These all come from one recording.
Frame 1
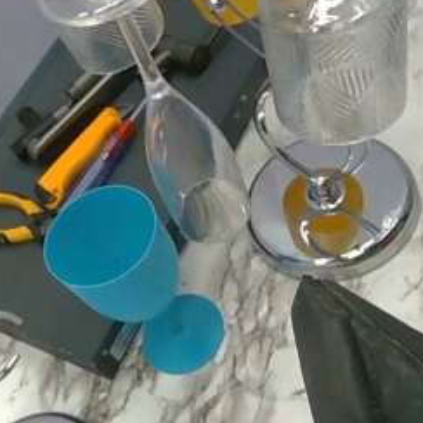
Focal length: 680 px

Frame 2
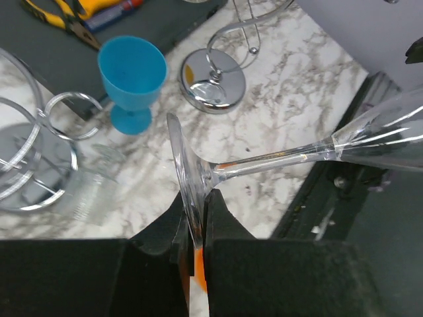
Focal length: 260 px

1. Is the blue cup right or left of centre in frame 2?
left
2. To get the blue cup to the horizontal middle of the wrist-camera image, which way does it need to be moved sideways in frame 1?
right
